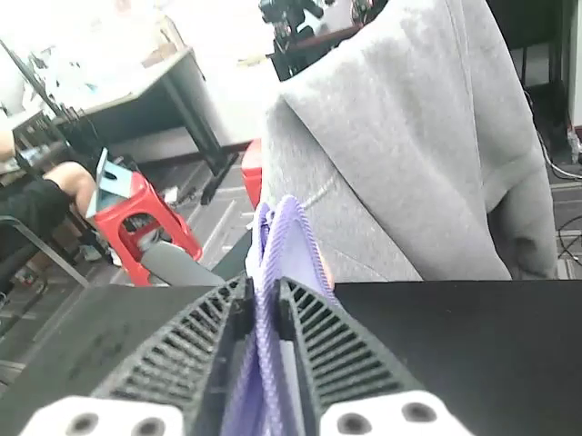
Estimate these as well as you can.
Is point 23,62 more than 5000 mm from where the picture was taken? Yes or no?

no

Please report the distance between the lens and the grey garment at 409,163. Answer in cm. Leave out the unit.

41.2

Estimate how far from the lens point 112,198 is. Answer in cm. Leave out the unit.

171.2

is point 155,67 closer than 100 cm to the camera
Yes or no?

no

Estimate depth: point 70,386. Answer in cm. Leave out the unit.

53.8

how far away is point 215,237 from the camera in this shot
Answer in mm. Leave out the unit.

2052

